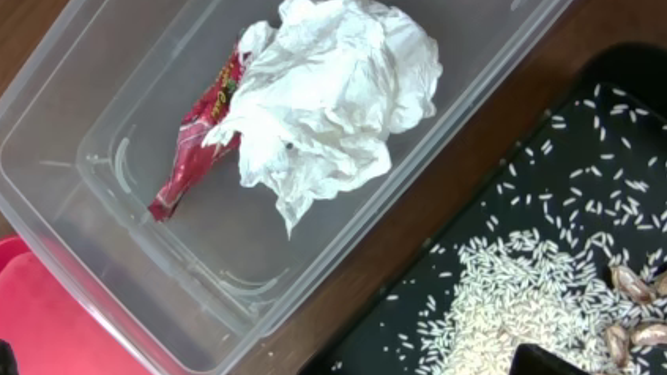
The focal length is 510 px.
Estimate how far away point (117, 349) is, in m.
0.355
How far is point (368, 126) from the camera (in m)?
0.289
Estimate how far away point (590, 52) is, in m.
0.293
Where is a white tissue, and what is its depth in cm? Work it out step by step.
Position in the image: (338, 84)
Opposite edges: (240, 171), (408, 16)
Size in the image = √((408 - 240)² + (171 - 16)²) = 229 px
Physical size ≈ 13.1 cm
Depth = focal length · physical size / size in the image = 510 · 13.1 / 229 = 29.2 cm
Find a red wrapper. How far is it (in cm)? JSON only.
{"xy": [197, 156], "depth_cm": 32.9}
